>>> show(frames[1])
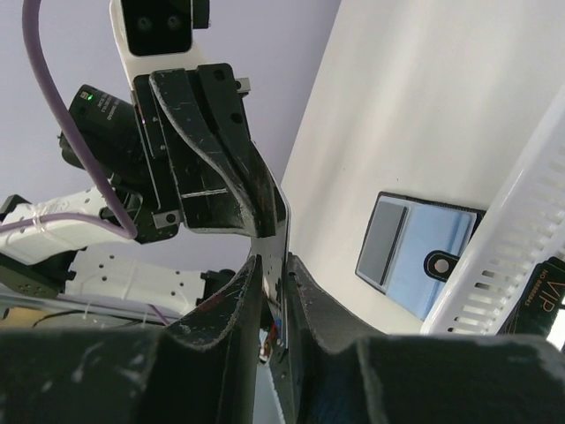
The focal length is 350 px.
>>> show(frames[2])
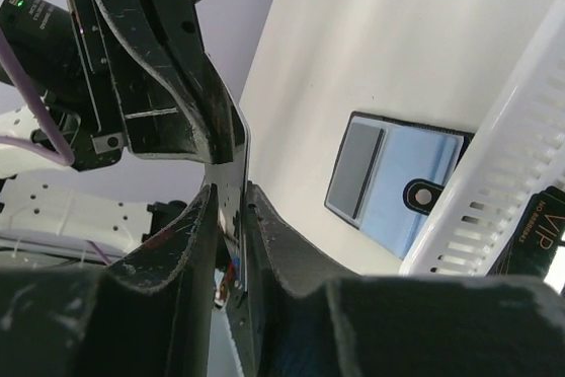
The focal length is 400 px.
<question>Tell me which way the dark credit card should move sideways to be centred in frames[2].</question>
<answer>left</answer>
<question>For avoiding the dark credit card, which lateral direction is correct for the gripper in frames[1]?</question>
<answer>left</answer>
